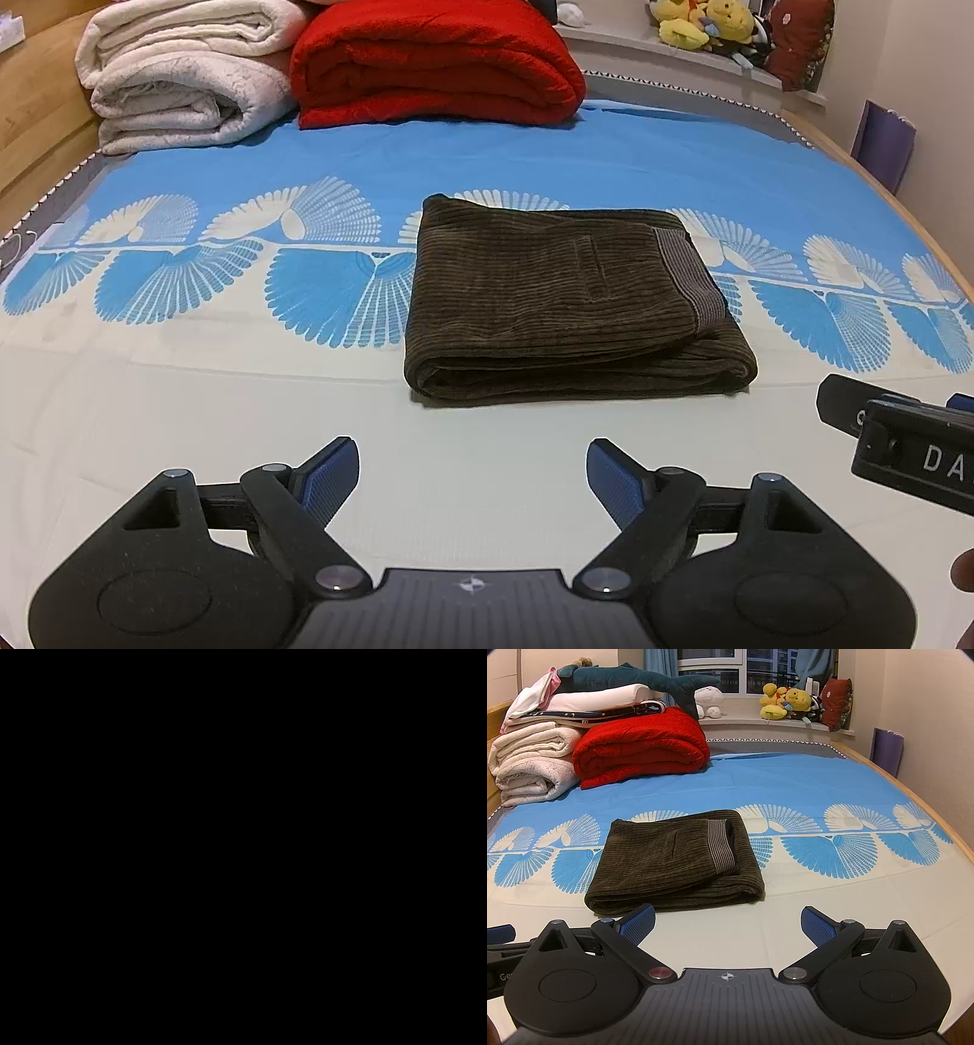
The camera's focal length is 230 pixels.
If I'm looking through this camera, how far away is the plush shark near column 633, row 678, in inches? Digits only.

28.9

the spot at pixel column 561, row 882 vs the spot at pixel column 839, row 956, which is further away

spot at pixel column 561, row 882

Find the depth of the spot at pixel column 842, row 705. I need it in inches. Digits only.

43.2

